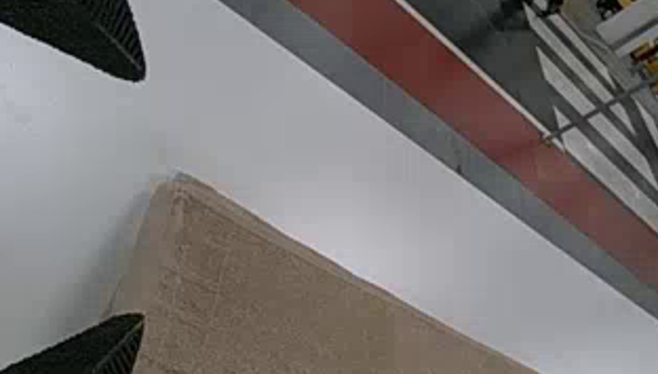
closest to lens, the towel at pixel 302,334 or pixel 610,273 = towel at pixel 302,334
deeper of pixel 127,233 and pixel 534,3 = pixel 534,3
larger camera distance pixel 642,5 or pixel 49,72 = pixel 642,5
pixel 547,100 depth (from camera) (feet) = 13.0
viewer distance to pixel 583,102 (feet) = 15.3
